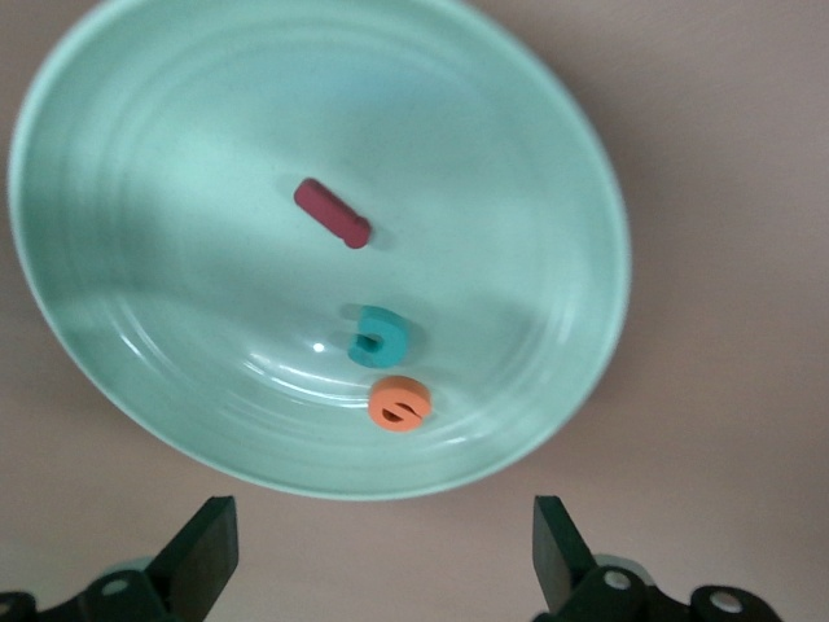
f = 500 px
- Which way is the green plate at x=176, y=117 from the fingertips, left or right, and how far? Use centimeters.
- 6.4 centimeters to the left
